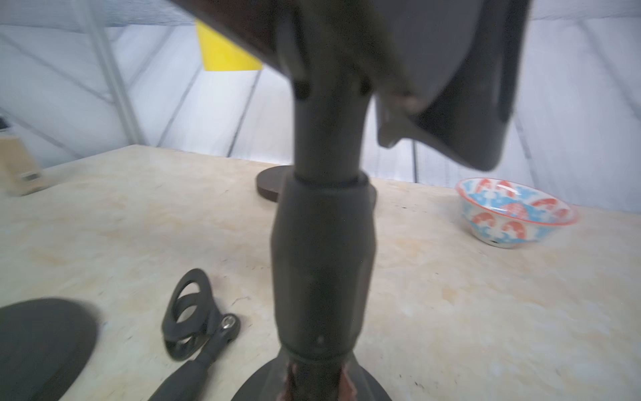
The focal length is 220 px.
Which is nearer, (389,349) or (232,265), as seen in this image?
(389,349)

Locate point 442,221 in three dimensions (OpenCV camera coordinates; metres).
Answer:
(0.187, 0.011, 0.333)

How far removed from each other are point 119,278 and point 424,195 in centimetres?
44.2

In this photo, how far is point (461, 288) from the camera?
227mm

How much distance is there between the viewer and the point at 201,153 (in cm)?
60.6

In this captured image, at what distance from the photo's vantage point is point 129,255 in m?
0.254

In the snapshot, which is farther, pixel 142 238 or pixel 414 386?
pixel 142 238

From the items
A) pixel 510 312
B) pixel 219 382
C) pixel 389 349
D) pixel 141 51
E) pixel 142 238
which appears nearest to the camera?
pixel 219 382

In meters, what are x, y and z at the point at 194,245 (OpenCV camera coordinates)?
(-0.147, 0.037, 0.272)

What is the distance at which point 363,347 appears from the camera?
17.6 cm

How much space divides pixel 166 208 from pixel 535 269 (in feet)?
1.609

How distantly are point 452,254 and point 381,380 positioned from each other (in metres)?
0.175

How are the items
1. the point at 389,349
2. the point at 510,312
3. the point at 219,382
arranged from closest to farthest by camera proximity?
the point at 219,382, the point at 389,349, the point at 510,312

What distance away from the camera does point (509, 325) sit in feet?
0.636

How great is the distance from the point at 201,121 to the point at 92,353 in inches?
20.74

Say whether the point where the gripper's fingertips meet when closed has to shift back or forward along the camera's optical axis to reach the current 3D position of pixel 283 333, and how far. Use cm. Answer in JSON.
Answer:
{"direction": "back", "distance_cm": 3.6}

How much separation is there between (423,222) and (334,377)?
308 mm

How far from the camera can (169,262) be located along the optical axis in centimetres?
24.8

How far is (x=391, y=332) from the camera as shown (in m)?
0.186

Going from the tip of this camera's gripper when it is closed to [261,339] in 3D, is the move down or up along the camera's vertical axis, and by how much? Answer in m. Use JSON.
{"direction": "down", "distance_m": 0.042}

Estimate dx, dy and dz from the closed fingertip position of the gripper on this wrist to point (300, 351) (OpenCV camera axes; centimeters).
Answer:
(-0.5, -1.7, -3.7)

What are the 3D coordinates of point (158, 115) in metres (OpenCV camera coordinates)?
(-0.417, -0.242, 0.592)

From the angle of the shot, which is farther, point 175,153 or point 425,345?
point 175,153

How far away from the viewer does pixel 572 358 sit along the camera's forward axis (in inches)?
6.78

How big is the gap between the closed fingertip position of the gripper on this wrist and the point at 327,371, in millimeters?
36

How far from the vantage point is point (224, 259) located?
254 mm

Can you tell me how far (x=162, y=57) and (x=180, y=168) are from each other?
26.5cm
